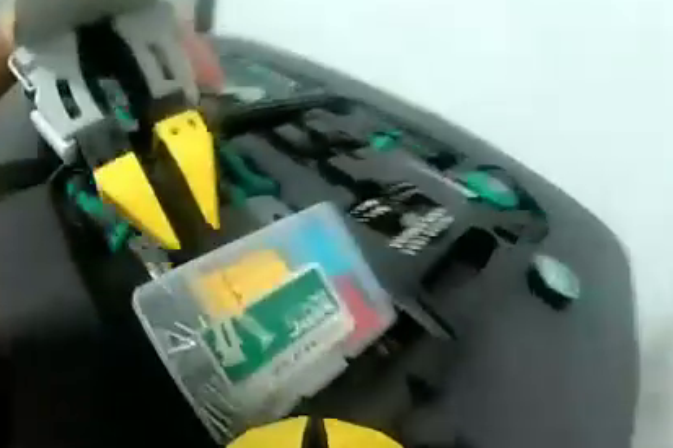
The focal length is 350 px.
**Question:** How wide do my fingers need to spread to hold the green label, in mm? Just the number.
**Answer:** 32

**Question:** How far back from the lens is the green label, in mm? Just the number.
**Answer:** 148

